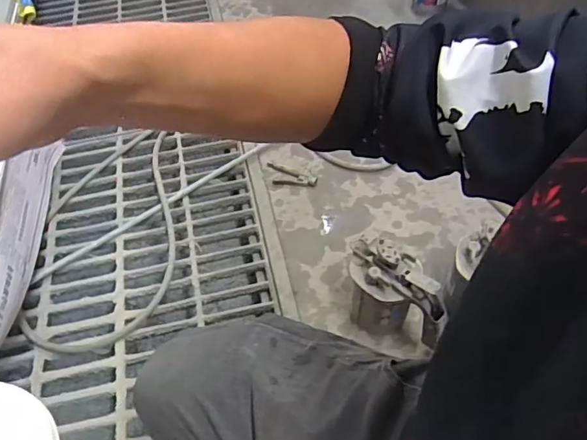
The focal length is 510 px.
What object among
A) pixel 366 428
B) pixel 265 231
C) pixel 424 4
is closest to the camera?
pixel 366 428

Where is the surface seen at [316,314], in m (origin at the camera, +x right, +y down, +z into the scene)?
(0.043, 0.177, 0.964)

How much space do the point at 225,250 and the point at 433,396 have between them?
30.60 inches

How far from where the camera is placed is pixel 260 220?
1109 mm

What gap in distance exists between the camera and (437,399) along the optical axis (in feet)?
1.12

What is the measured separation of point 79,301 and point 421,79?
0.89 m

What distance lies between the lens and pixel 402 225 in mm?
1084

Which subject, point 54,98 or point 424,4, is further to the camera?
point 424,4

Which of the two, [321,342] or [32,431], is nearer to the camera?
[32,431]

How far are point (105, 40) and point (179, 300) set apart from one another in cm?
83.8

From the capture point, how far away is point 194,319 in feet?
3.22

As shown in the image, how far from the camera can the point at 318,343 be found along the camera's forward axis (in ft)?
2.00

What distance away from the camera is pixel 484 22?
311mm

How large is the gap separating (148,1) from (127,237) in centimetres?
109.1

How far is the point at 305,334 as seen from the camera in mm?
620

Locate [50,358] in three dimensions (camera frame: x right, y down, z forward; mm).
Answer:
(-448, 254, 941)

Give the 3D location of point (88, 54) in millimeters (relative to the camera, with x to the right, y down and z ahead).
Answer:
(-86, -69, 210)

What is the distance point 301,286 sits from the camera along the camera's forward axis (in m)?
1.00

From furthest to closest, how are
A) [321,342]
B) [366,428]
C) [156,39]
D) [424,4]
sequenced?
1. [424,4]
2. [321,342]
3. [366,428]
4. [156,39]

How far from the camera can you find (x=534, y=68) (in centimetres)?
26.1

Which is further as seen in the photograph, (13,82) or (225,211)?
(225,211)

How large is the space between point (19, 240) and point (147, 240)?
273mm

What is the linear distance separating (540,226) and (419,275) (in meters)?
0.56
